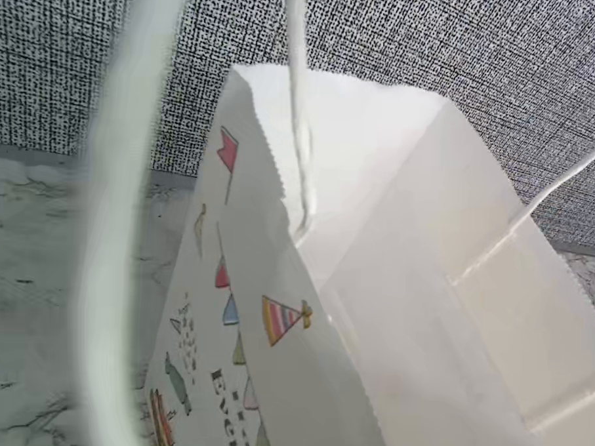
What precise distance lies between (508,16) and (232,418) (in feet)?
1.40

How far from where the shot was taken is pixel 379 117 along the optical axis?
0.21 metres

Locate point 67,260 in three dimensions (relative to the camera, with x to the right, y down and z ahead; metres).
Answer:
(-0.169, 0.028, 0.395)

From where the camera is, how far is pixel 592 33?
1.411 feet

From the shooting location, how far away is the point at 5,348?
34.3 cm

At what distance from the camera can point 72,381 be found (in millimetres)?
342

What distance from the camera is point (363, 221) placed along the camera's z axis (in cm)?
27.3

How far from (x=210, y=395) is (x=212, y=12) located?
0.30 meters

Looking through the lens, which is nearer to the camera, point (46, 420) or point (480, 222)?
point (480, 222)

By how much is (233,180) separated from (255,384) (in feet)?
0.21

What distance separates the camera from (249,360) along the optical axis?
0.509ft

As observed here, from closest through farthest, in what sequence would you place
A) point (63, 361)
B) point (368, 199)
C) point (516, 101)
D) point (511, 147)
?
point (368, 199) → point (63, 361) → point (516, 101) → point (511, 147)

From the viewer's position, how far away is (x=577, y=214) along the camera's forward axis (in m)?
0.65

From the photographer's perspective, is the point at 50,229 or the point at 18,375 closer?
the point at 18,375

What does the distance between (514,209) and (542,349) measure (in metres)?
0.06

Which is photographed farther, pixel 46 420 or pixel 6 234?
pixel 6 234

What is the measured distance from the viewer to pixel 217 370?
0.627 ft

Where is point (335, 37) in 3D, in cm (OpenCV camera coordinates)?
(3.9, -16.1, 42.2)

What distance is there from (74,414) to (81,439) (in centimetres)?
1.7

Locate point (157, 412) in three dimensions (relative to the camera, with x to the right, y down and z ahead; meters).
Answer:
(-0.087, 0.117, 0.316)

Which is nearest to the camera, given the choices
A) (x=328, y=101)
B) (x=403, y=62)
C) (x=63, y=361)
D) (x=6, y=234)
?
(x=328, y=101)

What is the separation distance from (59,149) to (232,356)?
1.207ft

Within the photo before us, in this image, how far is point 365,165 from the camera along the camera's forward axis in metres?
0.24
